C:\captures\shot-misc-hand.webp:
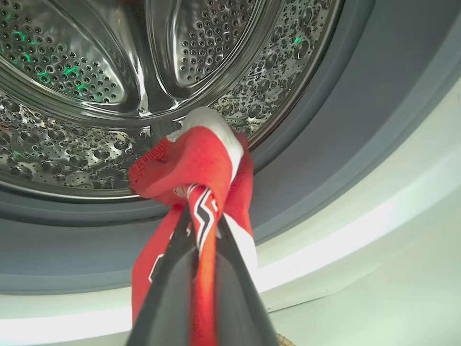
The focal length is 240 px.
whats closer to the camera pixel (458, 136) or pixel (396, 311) pixel (458, 136)
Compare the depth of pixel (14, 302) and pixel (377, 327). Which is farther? pixel (377, 327)
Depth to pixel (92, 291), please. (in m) ~0.172 m
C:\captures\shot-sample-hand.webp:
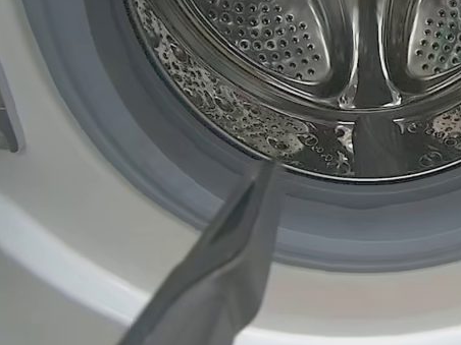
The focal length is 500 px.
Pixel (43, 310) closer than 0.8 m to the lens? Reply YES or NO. YES
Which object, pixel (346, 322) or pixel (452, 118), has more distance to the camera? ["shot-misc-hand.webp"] pixel (346, 322)
